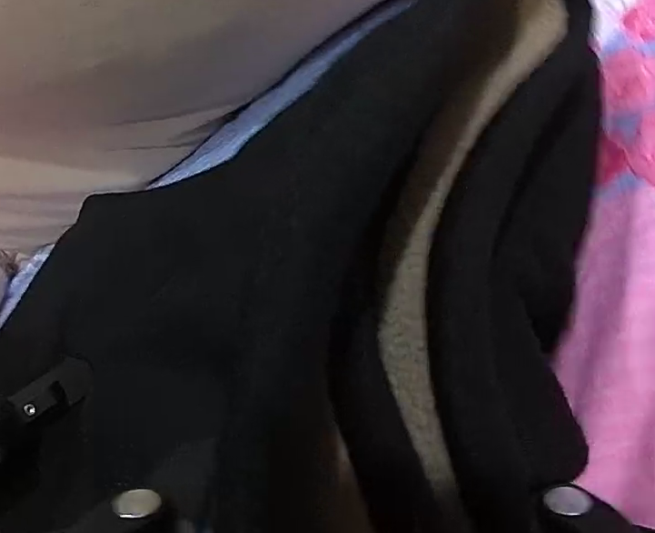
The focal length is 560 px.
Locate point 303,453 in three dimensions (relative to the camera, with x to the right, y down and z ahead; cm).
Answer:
(-0.4, 3.2, 9.4)

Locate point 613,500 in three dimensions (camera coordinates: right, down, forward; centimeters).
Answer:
(6.0, 5.0, 10.2)

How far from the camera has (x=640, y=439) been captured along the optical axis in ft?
0.34

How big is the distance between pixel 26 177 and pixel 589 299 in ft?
1.53

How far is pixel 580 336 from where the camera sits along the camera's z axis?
13.0 cm

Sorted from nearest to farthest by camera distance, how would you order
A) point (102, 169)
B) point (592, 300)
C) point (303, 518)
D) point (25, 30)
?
point (303, 518) → point (592, 300) → point (25, 30) → point (102, 169)

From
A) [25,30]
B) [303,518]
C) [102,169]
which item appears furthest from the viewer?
[102,169]

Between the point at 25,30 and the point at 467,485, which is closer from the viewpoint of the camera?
the point at 467,485

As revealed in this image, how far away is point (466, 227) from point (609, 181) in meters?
0.07

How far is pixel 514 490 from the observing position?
89 millimetres

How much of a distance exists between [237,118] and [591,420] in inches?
12.95

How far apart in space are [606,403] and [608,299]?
28mm

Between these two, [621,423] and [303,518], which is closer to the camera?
[303,518]

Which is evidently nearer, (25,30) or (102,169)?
(25,30)

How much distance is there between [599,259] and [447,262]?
0.06m

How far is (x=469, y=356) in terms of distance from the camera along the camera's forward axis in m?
0.10

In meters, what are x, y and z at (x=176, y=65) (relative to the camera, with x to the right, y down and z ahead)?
(-0.086, -0.112, 0.295)

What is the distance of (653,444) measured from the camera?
10.2 cm

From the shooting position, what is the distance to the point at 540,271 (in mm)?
126

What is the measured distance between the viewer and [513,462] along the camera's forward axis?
0.09 meters

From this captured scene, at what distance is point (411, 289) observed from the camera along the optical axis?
0.349 feet

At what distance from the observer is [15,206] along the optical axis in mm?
498

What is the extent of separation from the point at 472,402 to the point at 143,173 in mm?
398
